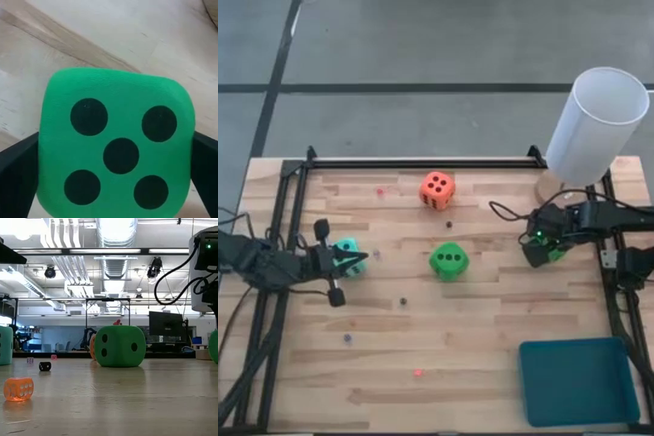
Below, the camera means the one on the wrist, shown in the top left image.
**Question:** How far do the arm's fingertips sit from the green die @ <117, 152>? Roughly is fine. Write numbers in words.
**Answer:** two centimetres

